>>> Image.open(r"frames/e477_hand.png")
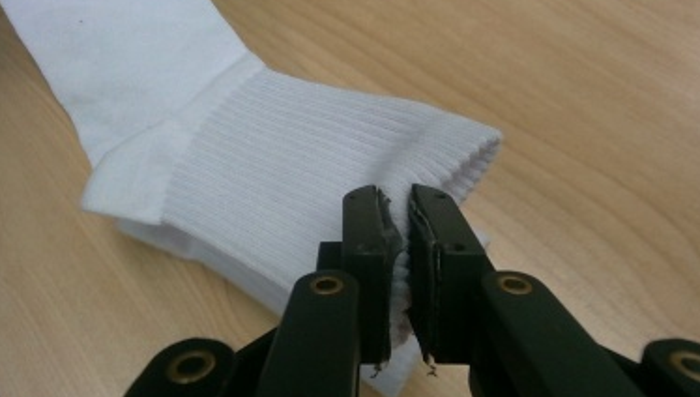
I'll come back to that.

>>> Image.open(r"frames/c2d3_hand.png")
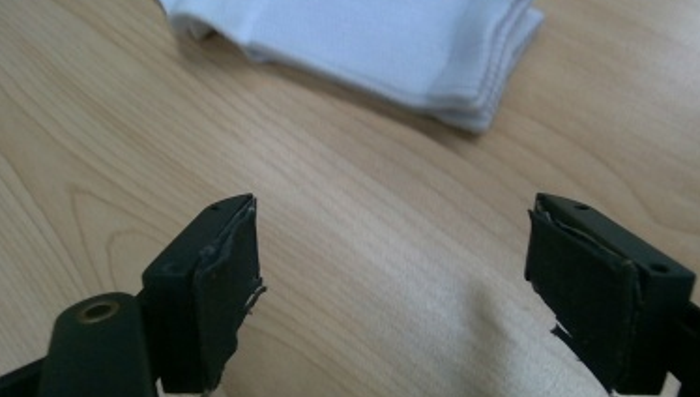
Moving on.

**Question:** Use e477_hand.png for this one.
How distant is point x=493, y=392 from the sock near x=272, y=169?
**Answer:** Around 97 millimeters

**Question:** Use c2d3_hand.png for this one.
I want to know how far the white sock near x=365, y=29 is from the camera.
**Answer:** Around 176 millimeters

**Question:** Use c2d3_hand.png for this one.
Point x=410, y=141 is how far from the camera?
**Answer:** Around 158 millimeters

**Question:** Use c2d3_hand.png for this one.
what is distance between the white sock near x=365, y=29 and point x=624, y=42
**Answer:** Around 113 millimeters

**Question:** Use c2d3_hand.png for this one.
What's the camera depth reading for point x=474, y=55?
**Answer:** Around 148 millimeters

